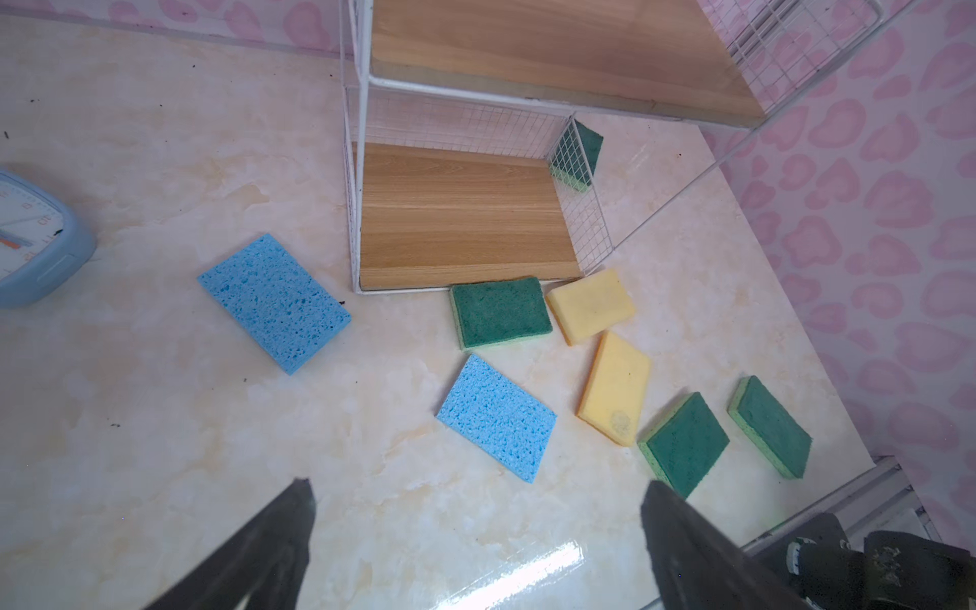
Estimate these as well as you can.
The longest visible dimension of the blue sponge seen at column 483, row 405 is 12 centimetres.
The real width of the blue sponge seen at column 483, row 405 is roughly 7 centimetres.
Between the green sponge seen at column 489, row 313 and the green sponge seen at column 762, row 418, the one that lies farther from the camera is the green sponge seen at column 762, row 418.
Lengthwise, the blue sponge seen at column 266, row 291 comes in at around 12 centimetres.
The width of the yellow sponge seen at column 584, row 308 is 7 centimetres.
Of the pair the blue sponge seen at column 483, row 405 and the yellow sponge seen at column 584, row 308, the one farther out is the yellow sponge.
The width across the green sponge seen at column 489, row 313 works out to 7 centimetres.
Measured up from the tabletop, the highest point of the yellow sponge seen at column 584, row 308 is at 2 centimetres.
